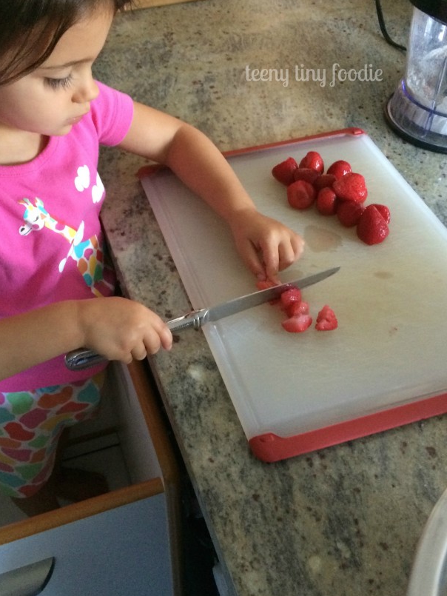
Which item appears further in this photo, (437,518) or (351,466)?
(351,466)

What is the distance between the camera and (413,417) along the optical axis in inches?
22.1

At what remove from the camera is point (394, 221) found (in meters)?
0.75

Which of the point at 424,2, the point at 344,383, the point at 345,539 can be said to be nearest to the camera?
the point at 345,539

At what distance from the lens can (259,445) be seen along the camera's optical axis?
53cm

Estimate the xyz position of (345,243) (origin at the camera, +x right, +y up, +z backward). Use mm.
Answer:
(145, 65, -729)

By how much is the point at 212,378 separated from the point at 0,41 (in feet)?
1.15

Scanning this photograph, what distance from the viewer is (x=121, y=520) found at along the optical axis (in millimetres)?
646

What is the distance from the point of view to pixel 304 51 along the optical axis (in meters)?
1.04

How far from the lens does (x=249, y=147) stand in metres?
0.84

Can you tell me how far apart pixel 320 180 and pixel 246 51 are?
0.39m

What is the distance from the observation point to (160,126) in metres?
0.80

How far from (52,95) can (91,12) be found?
0.27ft

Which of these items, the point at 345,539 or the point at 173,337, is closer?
the point at 345,539

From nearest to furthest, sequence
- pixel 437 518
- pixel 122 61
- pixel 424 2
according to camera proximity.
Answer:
pixel 437 518 < pixel 424 2 < pixel 122 61

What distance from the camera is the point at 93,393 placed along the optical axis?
0.85 meters

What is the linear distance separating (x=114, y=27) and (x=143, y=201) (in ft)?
1.47

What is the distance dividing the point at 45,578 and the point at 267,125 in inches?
26.1

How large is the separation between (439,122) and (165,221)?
1.36ft

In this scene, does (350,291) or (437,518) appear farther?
(350,291)

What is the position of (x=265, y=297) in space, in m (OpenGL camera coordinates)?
(0.04, 0.00, -0.65)

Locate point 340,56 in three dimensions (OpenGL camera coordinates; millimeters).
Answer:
(197, 405, -1029)

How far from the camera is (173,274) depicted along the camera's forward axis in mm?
699
